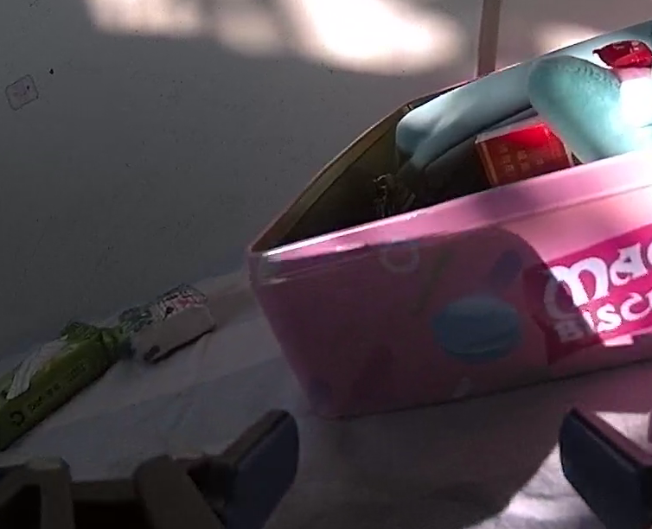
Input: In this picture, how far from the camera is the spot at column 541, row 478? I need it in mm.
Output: Close to 170 millimetres.
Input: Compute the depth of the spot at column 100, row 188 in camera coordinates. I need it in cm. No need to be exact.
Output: About 57 centimetres from the camera.
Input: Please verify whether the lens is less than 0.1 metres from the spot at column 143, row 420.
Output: No.
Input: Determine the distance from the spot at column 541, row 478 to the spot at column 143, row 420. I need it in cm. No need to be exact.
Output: I'd say 22 centimetres.
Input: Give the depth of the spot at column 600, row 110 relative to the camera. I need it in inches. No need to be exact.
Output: Estimated at 8 inches.
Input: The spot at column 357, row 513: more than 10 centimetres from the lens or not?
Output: Yes.
